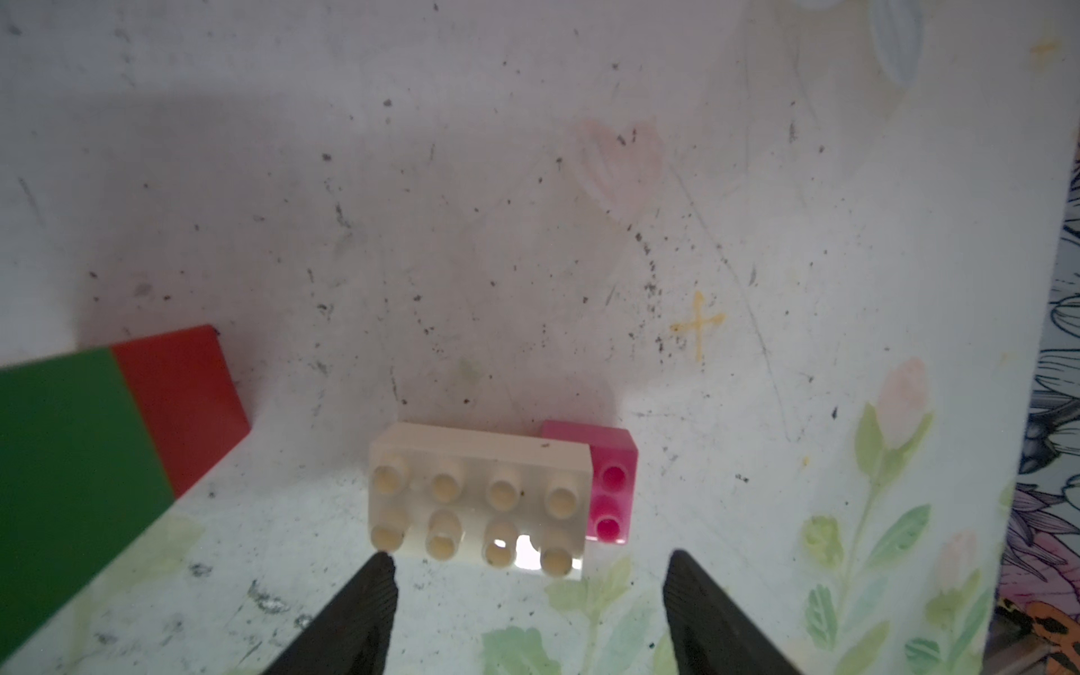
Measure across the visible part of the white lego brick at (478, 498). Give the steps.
Real size: about 6.1 cm
Opposite edges: (369, 485), (587, 512)
Size in the image = sqrt((587 - 369)^2 + (512 - 485)^2) = 220 px
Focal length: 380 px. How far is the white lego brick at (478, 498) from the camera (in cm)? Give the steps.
Depth = focal length * real size / size in the image = 380 * 6.1 / 220 = 10.5 cm
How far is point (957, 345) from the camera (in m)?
0.20
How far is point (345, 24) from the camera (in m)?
0.10
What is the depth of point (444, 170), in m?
0.12
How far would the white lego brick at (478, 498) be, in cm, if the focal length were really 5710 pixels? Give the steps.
Depth = focal length * real size / size in the image = 5710 * 6.1 / 220 = 158.3 cm
